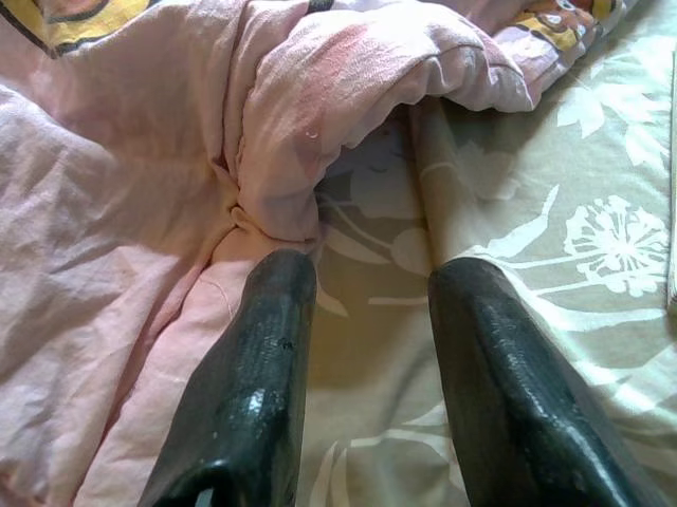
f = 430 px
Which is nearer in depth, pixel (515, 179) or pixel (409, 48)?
pixel (409, 48)

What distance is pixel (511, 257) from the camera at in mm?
about 224 millimetres

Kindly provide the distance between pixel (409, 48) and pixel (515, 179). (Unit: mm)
about 126 millimetres

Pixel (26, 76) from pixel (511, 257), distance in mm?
about 244 millimetres

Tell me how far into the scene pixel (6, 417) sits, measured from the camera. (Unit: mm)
about 167 millimetres

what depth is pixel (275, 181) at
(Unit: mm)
about 178 millimetres

